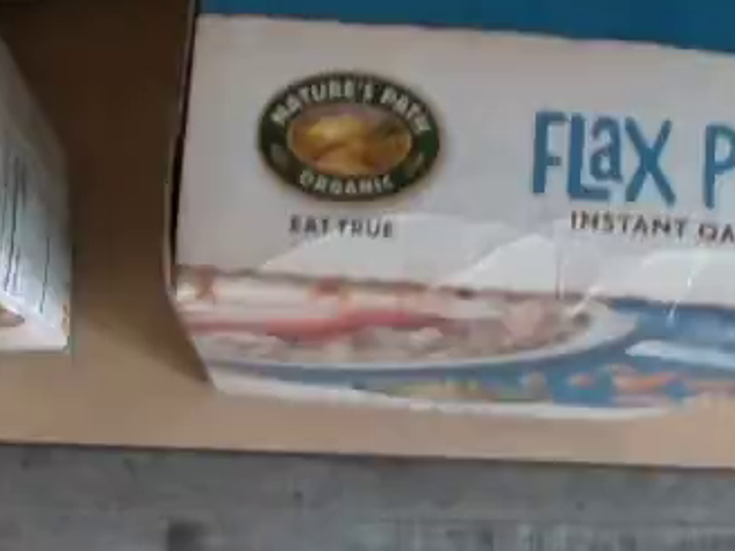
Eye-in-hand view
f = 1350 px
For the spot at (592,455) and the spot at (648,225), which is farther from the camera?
spot at (592,455)

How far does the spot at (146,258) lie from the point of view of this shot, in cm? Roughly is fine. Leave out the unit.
42

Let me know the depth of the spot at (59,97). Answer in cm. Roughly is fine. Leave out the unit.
42

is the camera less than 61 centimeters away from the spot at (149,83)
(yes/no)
Yes.

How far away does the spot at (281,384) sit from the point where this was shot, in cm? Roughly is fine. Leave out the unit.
34

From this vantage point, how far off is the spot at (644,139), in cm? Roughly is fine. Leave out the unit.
22

